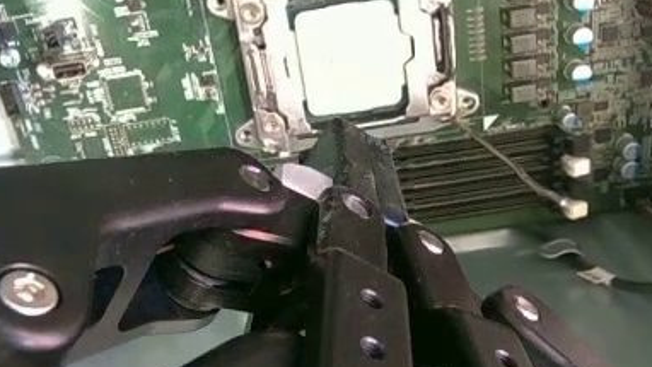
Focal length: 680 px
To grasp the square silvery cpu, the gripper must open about 4 cm.
